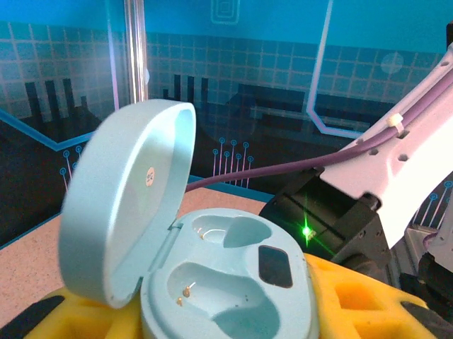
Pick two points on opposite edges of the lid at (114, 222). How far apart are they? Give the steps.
Physical size ~ 4.3 cm
Opposite edges: (88, 297), (158, 100)
Size in pixels = sqrt((158 - 88)**2 + (297 - 100)**2) = 209 px
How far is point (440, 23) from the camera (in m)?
0.543
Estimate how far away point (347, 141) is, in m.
0.682
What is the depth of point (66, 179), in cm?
67.4
